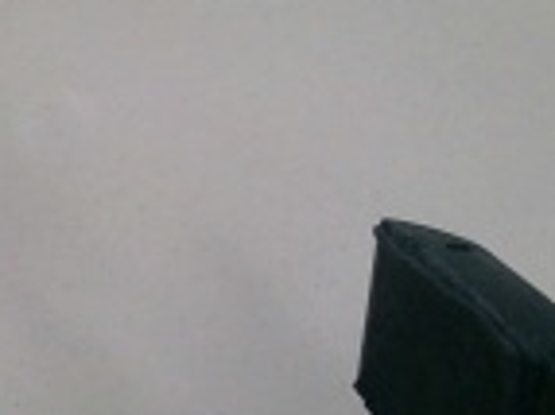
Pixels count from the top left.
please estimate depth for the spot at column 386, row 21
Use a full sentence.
In this image, the depth of the spot at column 386, row 21 is roughly 11.0 inches.
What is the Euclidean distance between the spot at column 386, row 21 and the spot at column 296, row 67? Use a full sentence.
As the crow flies, the spot at column 386, row 21 to the spot at column 296, row 67 is 1.4 inches.
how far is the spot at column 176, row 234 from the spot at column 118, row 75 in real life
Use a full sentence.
The vector from the spot at column 118, row 75 to the spot at column 176, row 234 has a length of 2.4 inches.
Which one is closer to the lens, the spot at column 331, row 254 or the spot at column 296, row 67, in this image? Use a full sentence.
In the depth comparison of the spot at column 331, row 254 and the spot at column 296, row 67, the closer one is the spot at column 331, row 254.
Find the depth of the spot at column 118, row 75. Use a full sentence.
The camera depth at the spot at column 118, row 75 is 10.1 inches.
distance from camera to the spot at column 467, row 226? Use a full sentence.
The image puts the spot at column 467, row 226 at a depth of 9.2 inches.
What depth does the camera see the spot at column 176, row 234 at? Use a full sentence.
The z-distance from the camera to the spot at column 176, row 234 is 8.9 inches.
